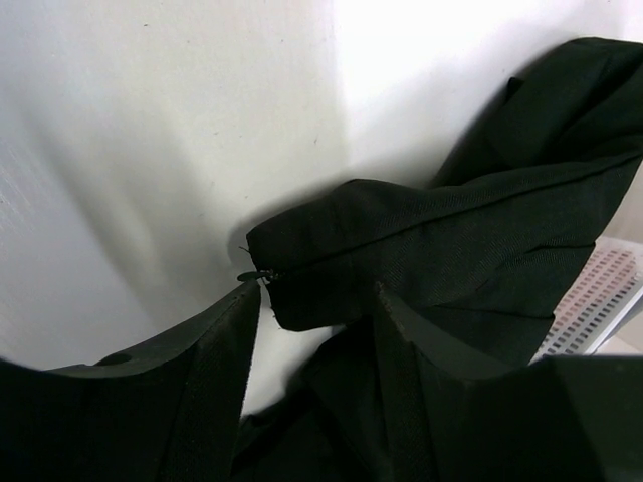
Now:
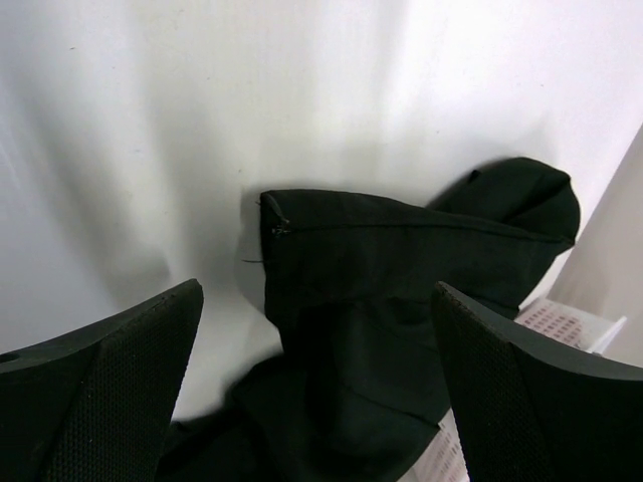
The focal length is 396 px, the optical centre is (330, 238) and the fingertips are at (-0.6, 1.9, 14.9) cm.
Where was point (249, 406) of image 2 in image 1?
[317, 390]
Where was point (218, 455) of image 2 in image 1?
[298, 442]
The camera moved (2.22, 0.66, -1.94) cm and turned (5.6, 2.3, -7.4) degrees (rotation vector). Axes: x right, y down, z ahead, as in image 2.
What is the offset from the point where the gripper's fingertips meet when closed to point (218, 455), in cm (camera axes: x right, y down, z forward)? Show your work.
Same point in image 1: (298, 442)
Lens distortion: small
With the camera's turn undone = (298, 442) rotated by (-5.6, -2.3, 7.4) degrees = (249, 488)
Disparity in y = 488 - 455 = 33 px
Pixels from centre = 488 - 238 = 250 px
Depth = (focal length * move down - pixels from centre * move ahead) / disparity = (396 * 0.66 - 250 * (-1.94)) / 33 = (261.36 - (-485)) / 33 = 746.36 / 33 = 22.6 cm
Right of the camera ≈ -6.5 cm
Down from the camera ≈ 12.6 cm
Offset = (right, down, depth) - fingertips = (-6.5, 12.6, 22.6) - (-0.6, 1.9, 14.9) = (-5.9, 10.7, 7.7) cm
Is that point where the fingertips would close? no
